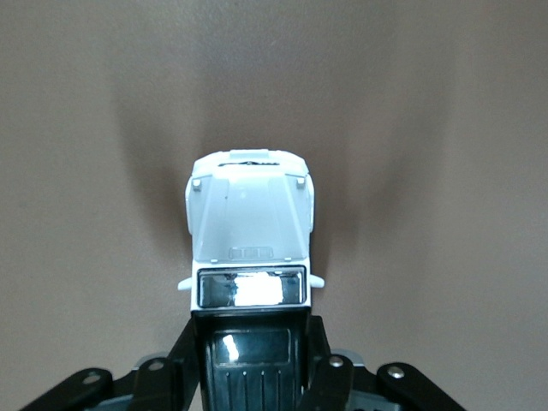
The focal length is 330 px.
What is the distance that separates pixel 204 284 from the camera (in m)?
0.134

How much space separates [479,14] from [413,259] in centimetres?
11.2

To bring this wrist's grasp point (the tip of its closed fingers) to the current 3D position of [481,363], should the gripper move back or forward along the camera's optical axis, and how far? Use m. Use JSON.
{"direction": "forward", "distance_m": 0.031}

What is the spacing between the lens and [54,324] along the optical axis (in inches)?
6.76

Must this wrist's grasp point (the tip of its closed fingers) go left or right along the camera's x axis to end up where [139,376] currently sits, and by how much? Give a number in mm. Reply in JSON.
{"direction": "left", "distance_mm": 35}

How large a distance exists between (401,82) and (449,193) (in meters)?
0.058

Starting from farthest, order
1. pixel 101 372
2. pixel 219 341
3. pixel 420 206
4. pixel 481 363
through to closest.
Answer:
pixel 481 363
pixel 420 206
pixel 219 341
pixel 101 372

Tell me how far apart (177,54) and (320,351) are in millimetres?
130

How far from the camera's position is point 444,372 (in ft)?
0.644

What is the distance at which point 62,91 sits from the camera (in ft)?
0.446

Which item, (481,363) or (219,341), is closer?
(219,341)

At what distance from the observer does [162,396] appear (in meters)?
0.092

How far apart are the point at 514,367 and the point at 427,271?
93 millimetres

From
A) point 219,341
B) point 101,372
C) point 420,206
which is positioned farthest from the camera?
point 420,206

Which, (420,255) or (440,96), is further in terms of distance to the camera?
(420,255)

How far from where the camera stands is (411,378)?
0.103 m

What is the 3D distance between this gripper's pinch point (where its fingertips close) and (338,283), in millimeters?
49

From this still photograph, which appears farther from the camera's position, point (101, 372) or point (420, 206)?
point (420, 206)

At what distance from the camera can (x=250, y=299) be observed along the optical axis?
134 mm

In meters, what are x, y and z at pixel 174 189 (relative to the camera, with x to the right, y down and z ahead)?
(-0.047, -0.009, 0.152)

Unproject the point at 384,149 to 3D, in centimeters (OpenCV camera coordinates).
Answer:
(4.9, -2.7, 15.1)

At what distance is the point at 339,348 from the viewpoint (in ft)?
0.607

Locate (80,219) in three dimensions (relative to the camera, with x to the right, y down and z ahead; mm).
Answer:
(-92, 5, 154)

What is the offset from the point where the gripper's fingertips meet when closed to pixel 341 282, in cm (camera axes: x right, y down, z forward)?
(4.4, -2.4, 0.8)

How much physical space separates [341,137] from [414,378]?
3.83 inches

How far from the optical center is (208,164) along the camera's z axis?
0.133 meters

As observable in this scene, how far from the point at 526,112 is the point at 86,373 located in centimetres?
20.5
